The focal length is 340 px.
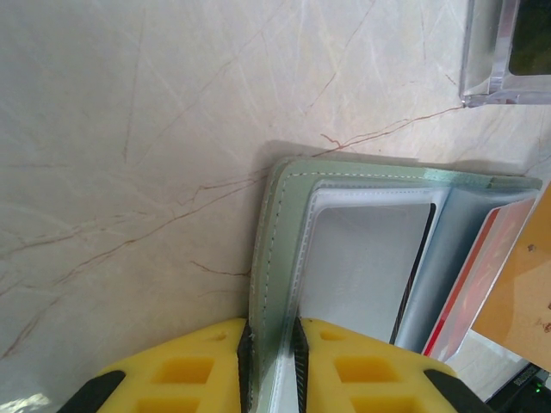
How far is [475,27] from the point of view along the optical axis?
0.313 feet

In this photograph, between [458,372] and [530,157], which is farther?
[458,372]

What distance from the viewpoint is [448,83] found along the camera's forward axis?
10.0 centimetres

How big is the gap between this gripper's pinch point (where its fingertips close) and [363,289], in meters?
0.035

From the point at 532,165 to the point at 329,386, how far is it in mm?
162

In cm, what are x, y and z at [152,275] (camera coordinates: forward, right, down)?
(7.0, -2.4, 1.4)

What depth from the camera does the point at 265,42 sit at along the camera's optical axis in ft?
0.210

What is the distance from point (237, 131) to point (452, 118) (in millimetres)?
77

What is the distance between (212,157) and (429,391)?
57mm

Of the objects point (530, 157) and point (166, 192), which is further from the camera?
point (530, 157)

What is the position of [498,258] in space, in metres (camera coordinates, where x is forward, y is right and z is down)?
(0.138, 0.094, 0.021)

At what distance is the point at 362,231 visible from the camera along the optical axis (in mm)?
98

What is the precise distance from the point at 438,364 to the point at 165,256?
58 millimetres

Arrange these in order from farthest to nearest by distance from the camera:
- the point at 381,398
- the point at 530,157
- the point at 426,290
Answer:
the point at 530,157 > the point at 426,290 > the point at 381,398

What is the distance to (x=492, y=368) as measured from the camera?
11.14 inches

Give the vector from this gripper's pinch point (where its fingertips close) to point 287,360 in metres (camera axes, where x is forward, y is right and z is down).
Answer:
(0.002, 0.004, 0.008)

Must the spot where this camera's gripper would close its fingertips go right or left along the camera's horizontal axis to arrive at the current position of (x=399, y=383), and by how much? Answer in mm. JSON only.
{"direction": "right", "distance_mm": 22}

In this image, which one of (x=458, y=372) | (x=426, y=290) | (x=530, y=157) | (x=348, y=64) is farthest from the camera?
(x=458, y=372)

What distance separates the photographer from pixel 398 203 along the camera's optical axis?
10.2 centimetres

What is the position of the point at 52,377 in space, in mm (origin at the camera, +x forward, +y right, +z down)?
(66, -43, 34)

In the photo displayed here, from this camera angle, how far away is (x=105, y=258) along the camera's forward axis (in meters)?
0.063

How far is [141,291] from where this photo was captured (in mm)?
70

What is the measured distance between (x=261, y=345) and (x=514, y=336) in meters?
0.142

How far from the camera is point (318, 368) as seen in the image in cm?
6.3

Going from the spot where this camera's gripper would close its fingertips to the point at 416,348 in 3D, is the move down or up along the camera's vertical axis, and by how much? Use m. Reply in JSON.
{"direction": "down", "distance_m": 0.022}
